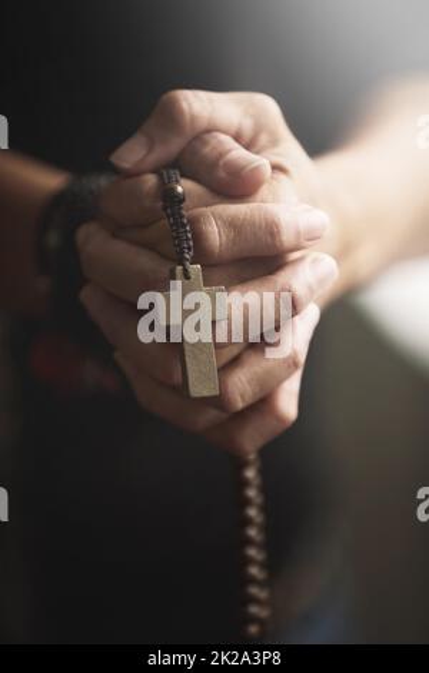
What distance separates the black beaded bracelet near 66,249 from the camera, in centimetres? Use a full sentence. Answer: The black beaded bracelet near 66,249 sits 43.2 cm from the camera.
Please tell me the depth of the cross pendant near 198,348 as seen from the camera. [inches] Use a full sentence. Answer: Relative to the camera, the cross pendant near 198,348 sits at a depth of 14.5 in.
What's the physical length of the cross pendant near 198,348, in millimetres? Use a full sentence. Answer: The physical length of the cross pendant near 198,348 comes to roughly 42 mm.
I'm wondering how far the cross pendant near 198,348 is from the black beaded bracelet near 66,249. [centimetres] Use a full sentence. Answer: The segment joining the black beaded bracelet near 66,249 and the cross pendant near 198,348 has a length of 8.9 cm.
